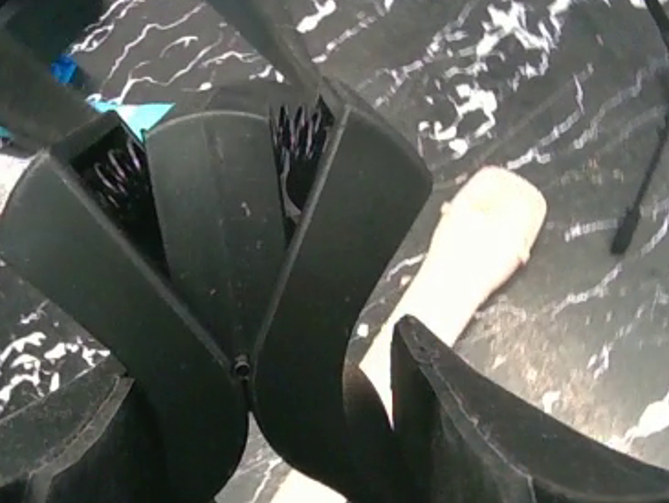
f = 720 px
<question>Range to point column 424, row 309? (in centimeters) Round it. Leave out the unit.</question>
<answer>37</answer>
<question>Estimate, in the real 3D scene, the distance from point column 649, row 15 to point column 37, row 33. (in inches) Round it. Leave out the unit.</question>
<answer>13</answer>
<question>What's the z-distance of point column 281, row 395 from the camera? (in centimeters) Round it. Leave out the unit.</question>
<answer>11</answer>
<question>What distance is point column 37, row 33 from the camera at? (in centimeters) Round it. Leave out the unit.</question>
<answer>23</answer>
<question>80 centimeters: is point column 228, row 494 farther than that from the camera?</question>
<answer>No.</answer>
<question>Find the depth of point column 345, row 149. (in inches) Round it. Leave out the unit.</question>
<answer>4</answer>
